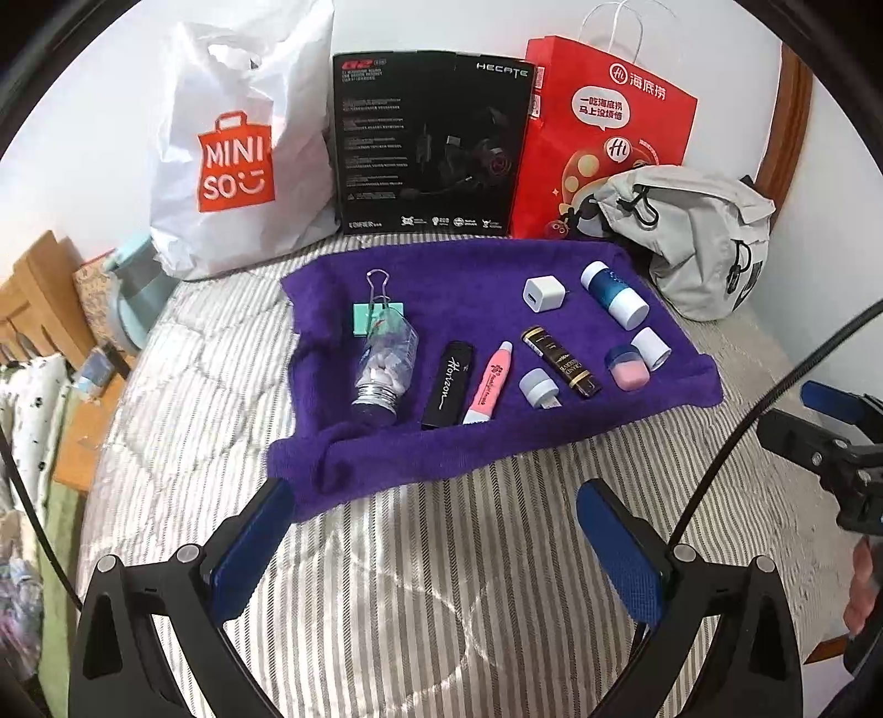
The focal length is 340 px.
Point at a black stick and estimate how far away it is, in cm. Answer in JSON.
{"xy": [450, 384], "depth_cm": 23.9}
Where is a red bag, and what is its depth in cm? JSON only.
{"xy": [601, 137], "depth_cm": 27.4}
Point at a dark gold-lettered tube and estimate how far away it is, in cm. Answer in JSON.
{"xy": [559, 361], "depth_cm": 25.9}
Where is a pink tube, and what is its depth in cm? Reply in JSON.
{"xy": [490, 381], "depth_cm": 24.2}
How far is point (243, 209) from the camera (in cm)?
26.9
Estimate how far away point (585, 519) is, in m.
0.100
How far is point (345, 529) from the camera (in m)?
0.189
